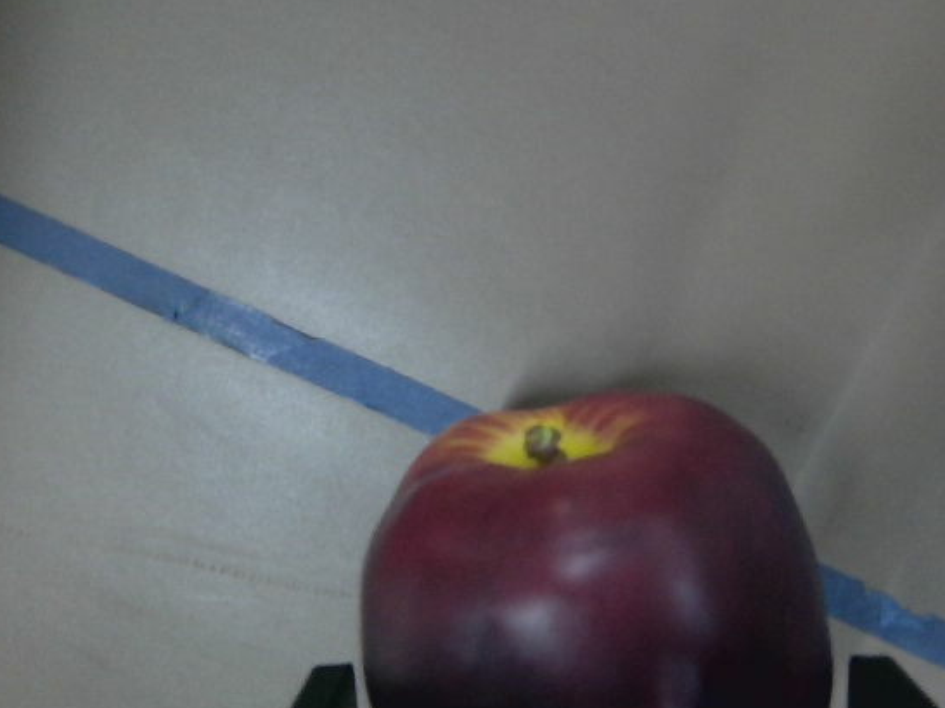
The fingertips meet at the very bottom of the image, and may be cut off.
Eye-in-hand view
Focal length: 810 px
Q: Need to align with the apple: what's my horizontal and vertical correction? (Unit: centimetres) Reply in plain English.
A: 0 cm left and 3 cm up, roughly.
